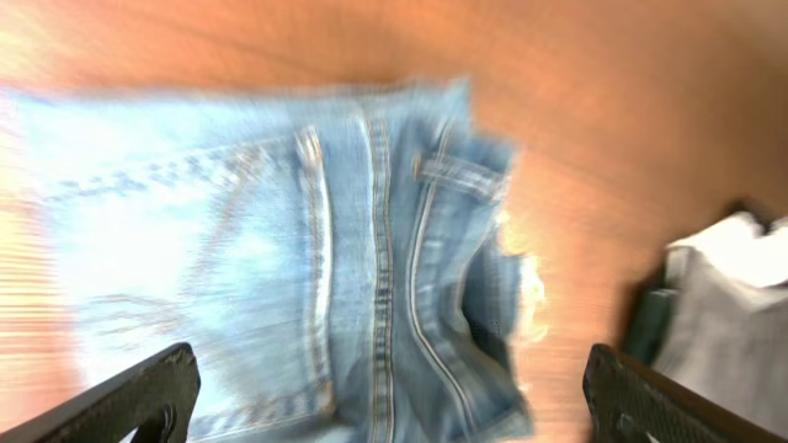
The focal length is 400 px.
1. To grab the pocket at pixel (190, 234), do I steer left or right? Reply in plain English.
Compared with the jaws, the pocket at pixel (190, 234) is off to the left.
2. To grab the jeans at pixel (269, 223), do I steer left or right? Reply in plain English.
Compared with the jaws, the jeans at pixel (269, 223) is off to the left.
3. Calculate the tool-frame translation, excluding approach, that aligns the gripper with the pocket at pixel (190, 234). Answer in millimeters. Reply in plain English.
To line the gripper up with the pocket at pixel (190, 234) in its own frame, it should move 109 mm to the left and 27 mm down.
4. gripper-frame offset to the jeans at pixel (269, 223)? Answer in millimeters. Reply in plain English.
The TCP reaches the jeans at pixel (269, 223) after a tool-frame translation of 73 mm to the left, 30 mm down and 137 mm forward.
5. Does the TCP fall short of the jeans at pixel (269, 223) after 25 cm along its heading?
No
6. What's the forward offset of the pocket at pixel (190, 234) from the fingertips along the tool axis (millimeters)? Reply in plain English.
To be level with the pocket at pixel (190, 234), the gripper must still advance 117 mm.
